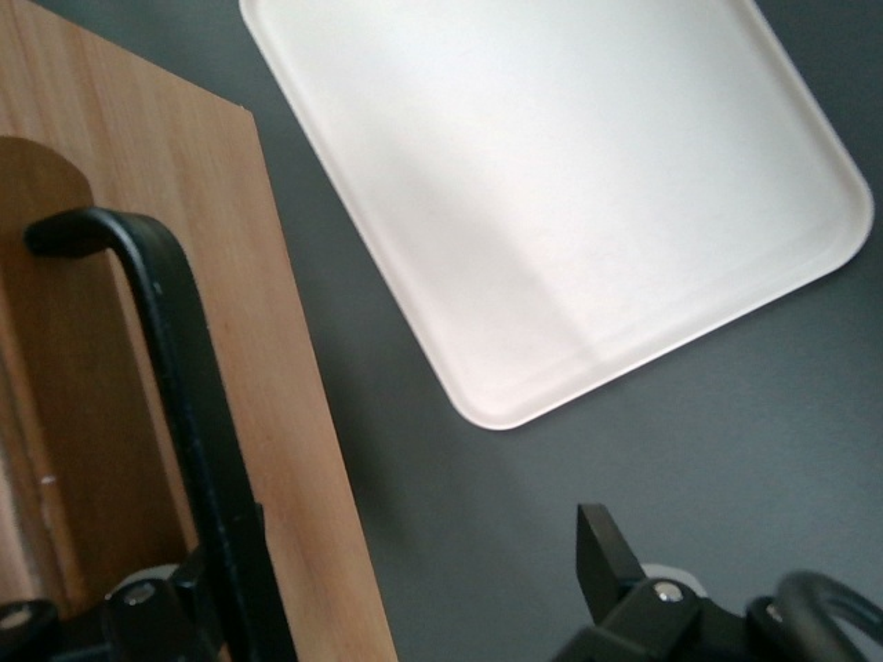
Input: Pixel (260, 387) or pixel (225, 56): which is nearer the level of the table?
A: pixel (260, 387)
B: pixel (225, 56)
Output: B
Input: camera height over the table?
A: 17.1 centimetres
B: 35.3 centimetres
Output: B
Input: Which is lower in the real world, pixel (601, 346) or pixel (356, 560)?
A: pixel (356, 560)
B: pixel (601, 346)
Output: B
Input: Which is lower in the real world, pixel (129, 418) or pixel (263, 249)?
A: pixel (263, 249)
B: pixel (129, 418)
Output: A
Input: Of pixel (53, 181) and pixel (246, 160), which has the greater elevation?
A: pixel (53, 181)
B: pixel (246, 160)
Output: A
